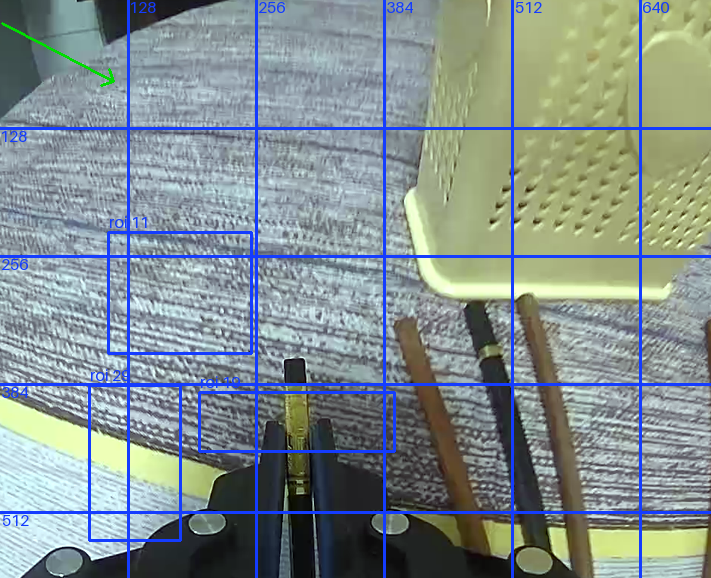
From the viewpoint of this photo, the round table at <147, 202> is 19 centimeters away.
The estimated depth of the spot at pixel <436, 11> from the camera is 39 centimeters.
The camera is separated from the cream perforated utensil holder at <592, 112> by 11 centimeters.
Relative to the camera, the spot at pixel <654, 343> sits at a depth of 17 centimeters.
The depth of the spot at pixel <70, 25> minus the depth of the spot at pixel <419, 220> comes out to 44 centimeters.
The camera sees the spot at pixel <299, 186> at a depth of 21 centimeters.
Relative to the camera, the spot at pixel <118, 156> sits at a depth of 21 centimeters.
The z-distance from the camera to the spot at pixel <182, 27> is 33 centimeters.
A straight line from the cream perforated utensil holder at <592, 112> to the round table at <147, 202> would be 18 centimeters long.
